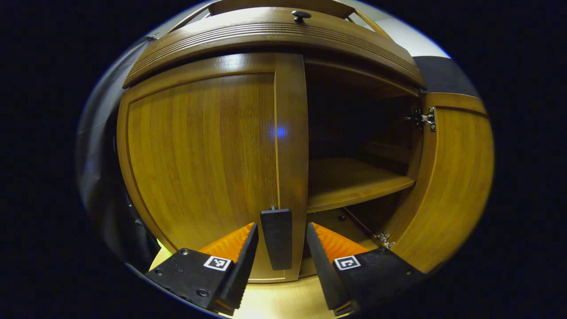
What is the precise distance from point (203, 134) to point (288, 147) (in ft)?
0.286

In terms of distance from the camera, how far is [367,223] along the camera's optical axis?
383 mm

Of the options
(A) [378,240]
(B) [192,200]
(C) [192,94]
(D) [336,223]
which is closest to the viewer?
(C) [192,94]

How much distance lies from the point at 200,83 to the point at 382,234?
547mm

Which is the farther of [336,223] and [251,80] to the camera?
[336,223]

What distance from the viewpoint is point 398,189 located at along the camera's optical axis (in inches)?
7.84

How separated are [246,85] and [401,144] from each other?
323 millimetres

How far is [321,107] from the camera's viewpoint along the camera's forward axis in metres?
0.402

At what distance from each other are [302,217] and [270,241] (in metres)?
0.055

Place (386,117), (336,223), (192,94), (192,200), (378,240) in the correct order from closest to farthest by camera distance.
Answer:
(192,94)
(192,200)
(386,117)
(378,240)
(336,223)

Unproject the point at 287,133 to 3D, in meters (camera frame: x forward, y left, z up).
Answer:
(0.135, -0.004, 0.031)

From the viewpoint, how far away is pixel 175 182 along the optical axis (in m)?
0.132

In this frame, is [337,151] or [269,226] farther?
[337,151]

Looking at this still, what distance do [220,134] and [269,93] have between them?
65mm

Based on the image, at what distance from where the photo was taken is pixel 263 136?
0.439 feet

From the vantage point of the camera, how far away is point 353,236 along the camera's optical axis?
38.4 cm

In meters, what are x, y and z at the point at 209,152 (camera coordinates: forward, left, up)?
(0.130, 0.075, 0.010)

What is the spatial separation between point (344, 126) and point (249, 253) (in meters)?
0.468

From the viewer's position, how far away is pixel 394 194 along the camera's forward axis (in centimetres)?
27.2

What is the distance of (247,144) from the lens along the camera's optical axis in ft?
0.438

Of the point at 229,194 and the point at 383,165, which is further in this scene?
the point at 383,165

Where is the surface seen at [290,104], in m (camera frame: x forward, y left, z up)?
(0.127, -0.007, 0.062)

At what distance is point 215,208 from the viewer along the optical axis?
149 mm
